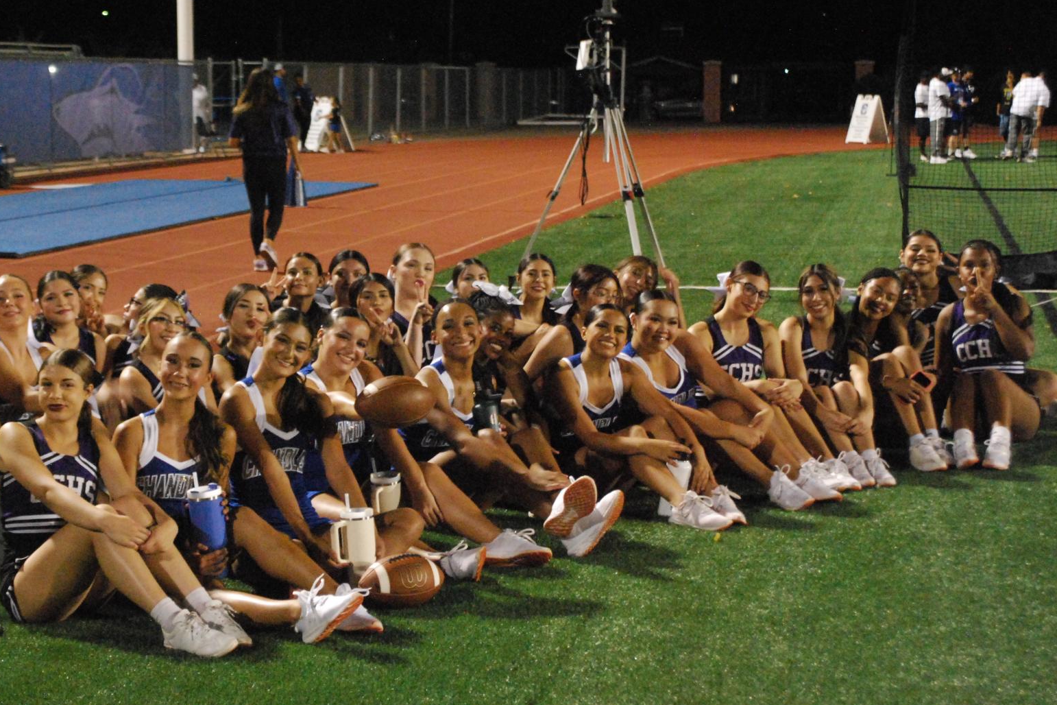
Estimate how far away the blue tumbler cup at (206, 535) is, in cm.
472.7
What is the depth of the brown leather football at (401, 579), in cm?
480.1
